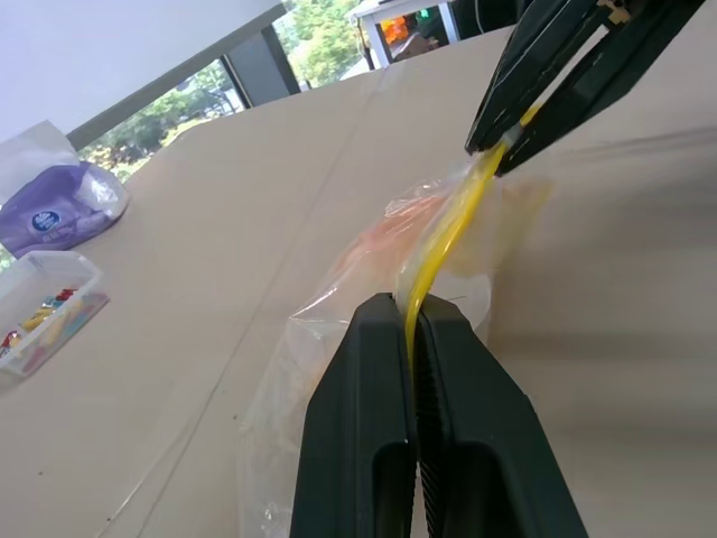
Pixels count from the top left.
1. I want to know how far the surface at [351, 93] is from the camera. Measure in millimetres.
557 mm
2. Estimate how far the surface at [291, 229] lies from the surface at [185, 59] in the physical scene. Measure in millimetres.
725 mm
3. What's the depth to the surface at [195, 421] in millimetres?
232 mm
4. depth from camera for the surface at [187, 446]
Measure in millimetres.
222 mm
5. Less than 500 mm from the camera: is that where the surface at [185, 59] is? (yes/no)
no
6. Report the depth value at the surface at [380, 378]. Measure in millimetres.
68 mm
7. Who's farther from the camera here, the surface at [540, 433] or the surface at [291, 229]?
the surface at [291, 229]
